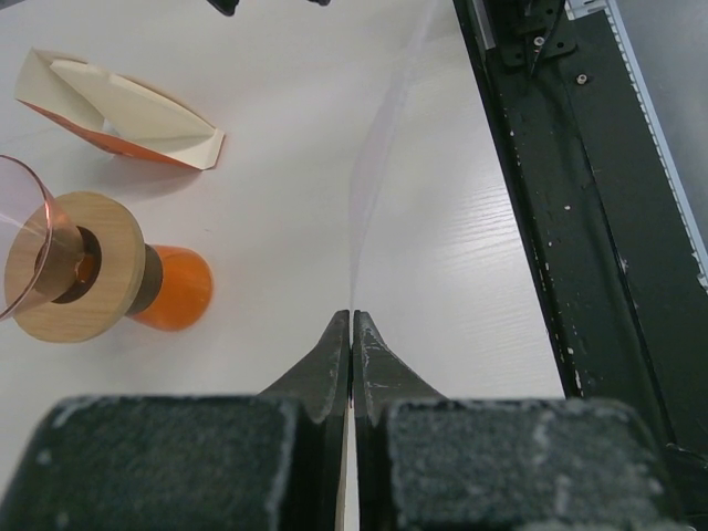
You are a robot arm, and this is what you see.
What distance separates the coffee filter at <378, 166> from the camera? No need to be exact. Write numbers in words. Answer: four hundred forty-five millimetres
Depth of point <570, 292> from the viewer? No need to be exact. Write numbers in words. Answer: three hundred eighty-one millimetres
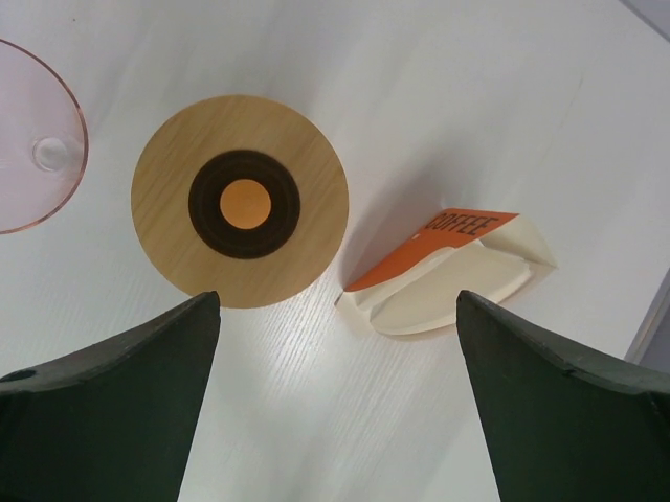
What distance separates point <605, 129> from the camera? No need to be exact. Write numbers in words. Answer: four hundred thirty-eight millimetres
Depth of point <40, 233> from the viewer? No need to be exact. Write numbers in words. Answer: three hundred thirty-one millimetres
